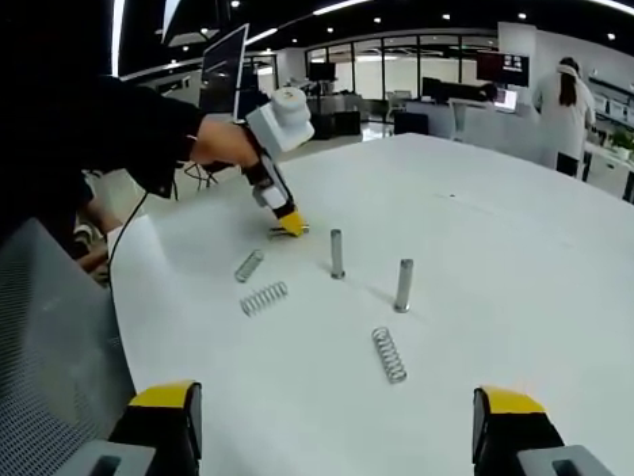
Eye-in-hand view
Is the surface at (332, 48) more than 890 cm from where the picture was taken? no
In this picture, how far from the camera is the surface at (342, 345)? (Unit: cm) 24.6 cm
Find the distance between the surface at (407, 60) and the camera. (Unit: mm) 5234 mm
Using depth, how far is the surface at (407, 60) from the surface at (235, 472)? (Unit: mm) 6832 mm
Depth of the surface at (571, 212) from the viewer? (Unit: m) 0.458 m
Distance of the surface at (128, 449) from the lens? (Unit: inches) 1.7 in
